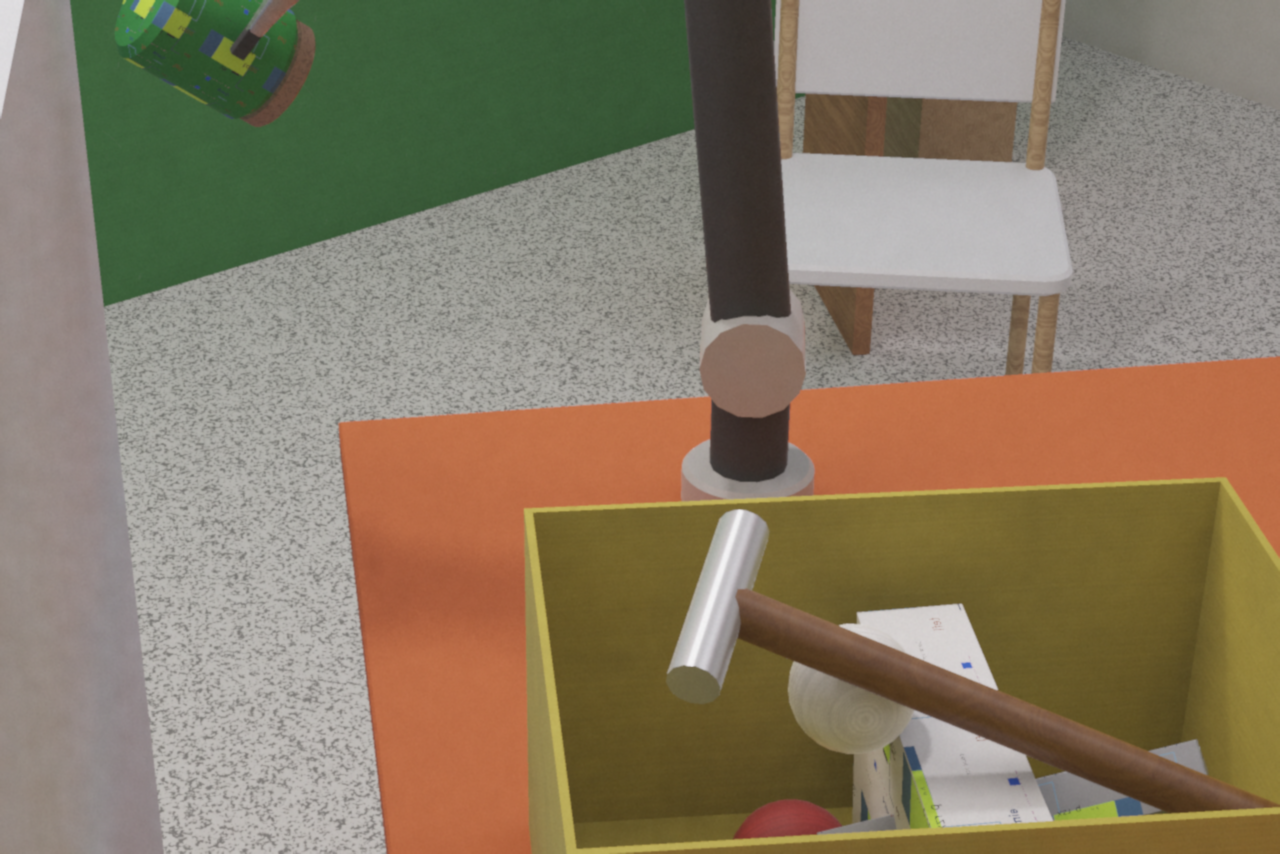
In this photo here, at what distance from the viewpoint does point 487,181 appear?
454.0 cm

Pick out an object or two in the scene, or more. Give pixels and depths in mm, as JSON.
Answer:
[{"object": "jar", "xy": [207, 59], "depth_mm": 1518}]

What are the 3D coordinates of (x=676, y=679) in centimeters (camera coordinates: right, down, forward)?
(1.8, 12.1, 110.5)

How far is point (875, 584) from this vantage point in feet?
4.32

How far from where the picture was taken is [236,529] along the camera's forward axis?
11.198 feet

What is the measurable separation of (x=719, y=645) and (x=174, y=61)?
635 mm

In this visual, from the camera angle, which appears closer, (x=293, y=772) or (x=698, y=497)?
(x=698, y=497)

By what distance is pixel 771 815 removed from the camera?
1.27 metres

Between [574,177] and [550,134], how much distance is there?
0.10m

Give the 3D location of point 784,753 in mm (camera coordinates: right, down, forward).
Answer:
(86, 194, 1367)

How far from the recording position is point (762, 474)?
1670 millimetres

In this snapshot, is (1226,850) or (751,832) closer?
(1226,850)

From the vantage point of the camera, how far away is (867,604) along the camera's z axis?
132.2 cm

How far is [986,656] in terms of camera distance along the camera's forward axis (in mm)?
1349

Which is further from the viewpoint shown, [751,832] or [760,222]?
[760,222]

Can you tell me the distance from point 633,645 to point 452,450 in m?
0.49

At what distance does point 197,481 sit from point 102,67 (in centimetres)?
80.9

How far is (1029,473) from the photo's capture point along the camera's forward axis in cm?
175.8
